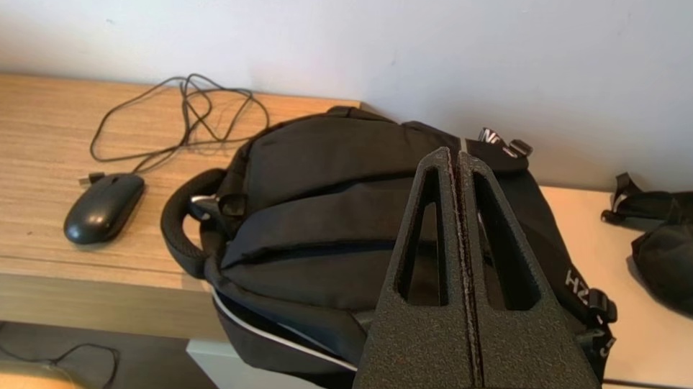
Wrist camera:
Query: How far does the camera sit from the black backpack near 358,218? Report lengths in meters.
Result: 0.455m
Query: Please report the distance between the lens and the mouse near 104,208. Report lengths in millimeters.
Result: 589mm
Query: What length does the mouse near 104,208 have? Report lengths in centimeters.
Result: 10.8cm
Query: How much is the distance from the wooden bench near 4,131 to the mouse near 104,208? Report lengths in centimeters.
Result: 30.1cm
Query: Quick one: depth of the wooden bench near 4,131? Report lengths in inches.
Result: 28.4in
